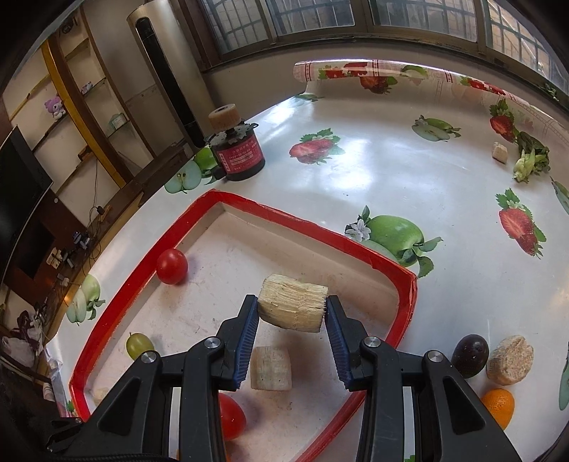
How wide must the gripper open to fit around the larger pale chunk? Answer: In reality, the larger pale chunk is 0.038m wide.
Find the distance between the fruit-printed counter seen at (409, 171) and the larger pale chunk seen at (292, 306). Answer: The estimated distance from the larger pale chunk to the fruit-printed counter is 0.194m.
Depth to the larger pale chunk, please. Answer: In camera coordinates, the larger pale chunk has a depth of 0.113m.
